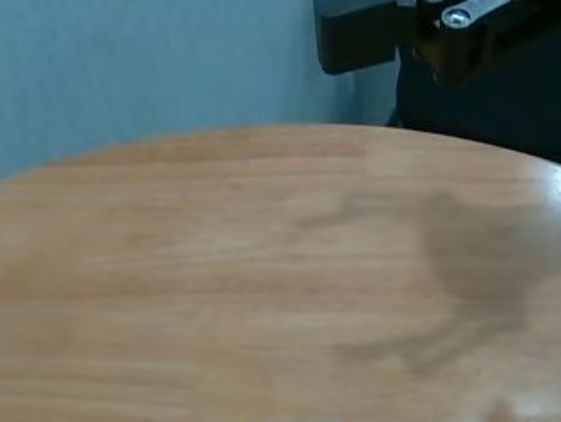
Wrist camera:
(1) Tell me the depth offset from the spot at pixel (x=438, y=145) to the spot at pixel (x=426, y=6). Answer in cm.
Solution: -24.8 cm.
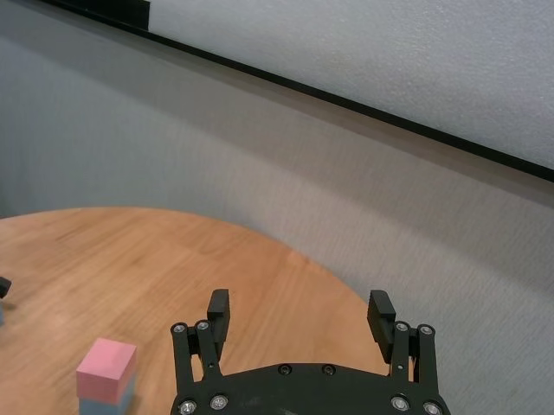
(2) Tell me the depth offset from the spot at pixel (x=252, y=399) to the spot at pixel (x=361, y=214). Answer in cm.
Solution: 37.9 cm.
